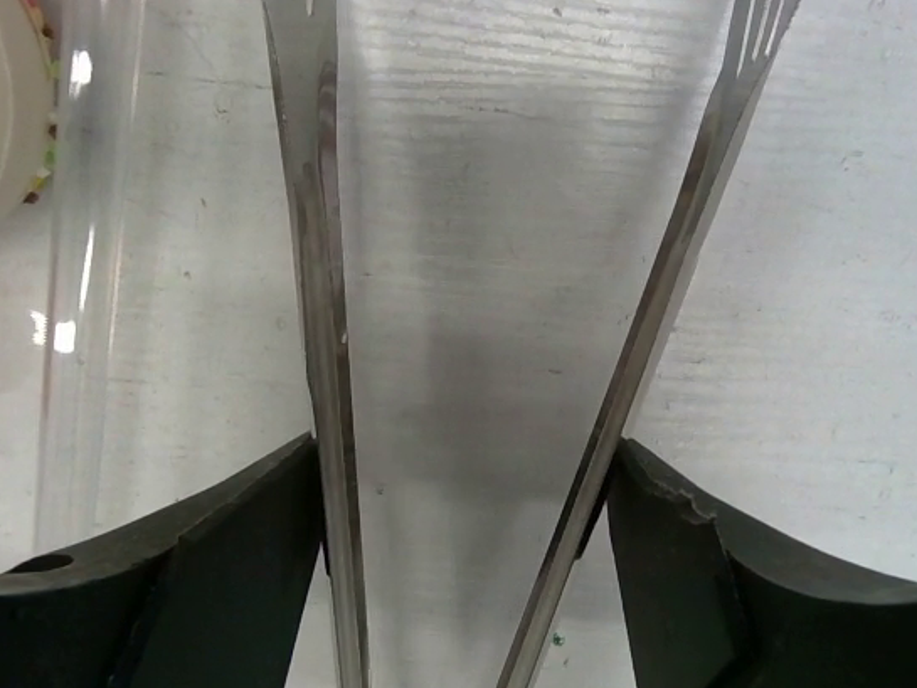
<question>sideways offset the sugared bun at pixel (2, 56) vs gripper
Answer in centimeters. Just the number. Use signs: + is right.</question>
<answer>-8.1</answer>
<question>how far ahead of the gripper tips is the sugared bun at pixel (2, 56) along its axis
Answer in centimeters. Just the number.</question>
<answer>3.5</answer>
